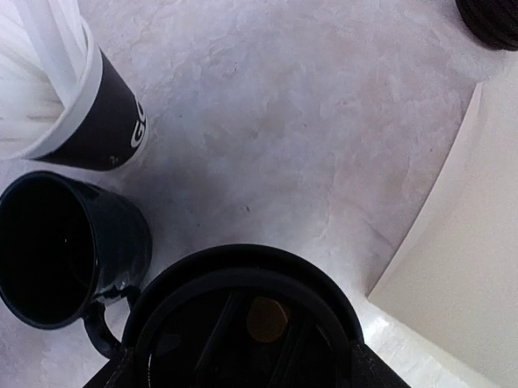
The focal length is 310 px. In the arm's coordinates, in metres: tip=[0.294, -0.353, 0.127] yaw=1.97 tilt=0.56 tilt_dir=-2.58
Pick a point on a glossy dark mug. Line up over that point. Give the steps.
Glossy dark mug: at (62, 250)
Going straight down, the gripper lands at: (241, 364)
Gap right in the picture ≈ -0.147 m
Gap up in the picture ≈ 0.035 m
Picture right, in the arm's axes = (cos(yaw), sin(yaw)) = (cos(1.97), sin(1.97)) = (-0.389, 0.921)
Picture up, in the arm's axes = (-sin(yaw), cos(yaw)) = (-0.921, -0.389)
Move = gap right × picture right + gap up × picture up = -0.147 × (-0.389, 0.921) + 0.035 × (-0.921, -0.389) = (0.025, -0.149) m
New position = tip + move = (0.294, -0.353) + (0.025, -0.149) = (0.319, -0.502) m
Length of the move = √(0.025² + (-0.149)²) = 0.151 m
Lined up to begin with (within 0.02 m)? 0.151 ≥ 0.02, so no
